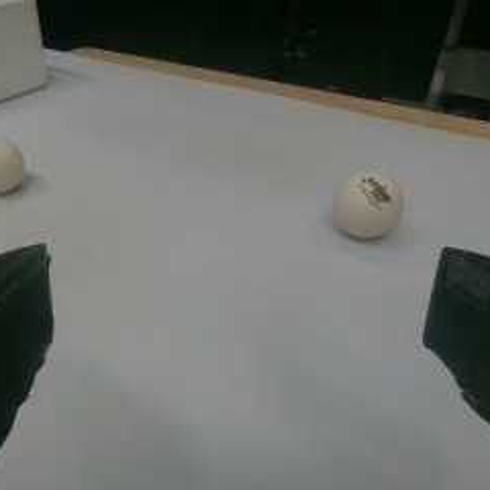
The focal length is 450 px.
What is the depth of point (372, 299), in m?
0.232
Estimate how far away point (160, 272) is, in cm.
25.4
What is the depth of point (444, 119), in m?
0.470
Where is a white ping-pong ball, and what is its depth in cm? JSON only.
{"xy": [370, 199], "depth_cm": 25.0}
